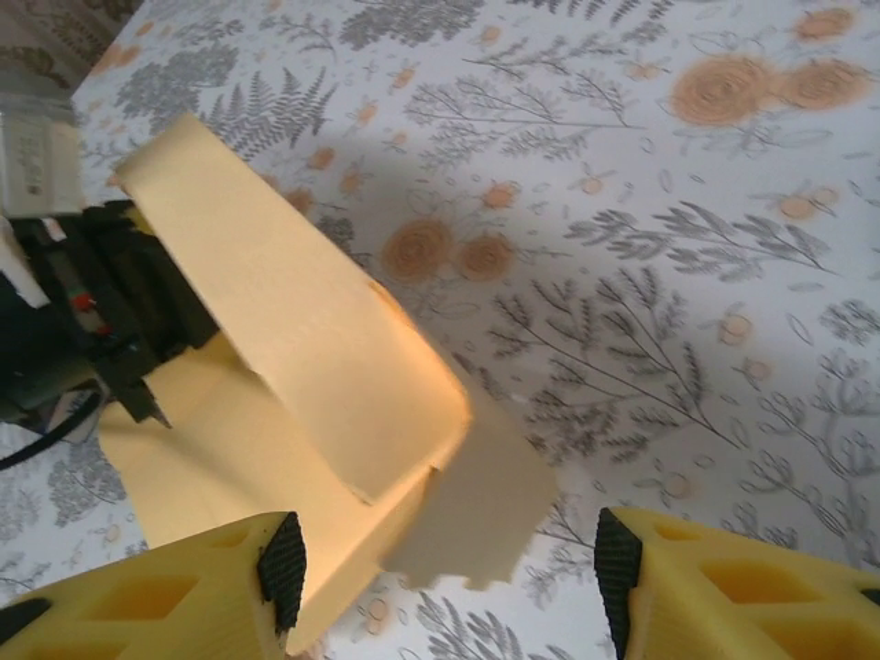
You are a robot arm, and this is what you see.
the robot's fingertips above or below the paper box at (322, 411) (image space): below
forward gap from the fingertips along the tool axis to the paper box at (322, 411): 4.0 centimetres
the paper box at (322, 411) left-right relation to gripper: left
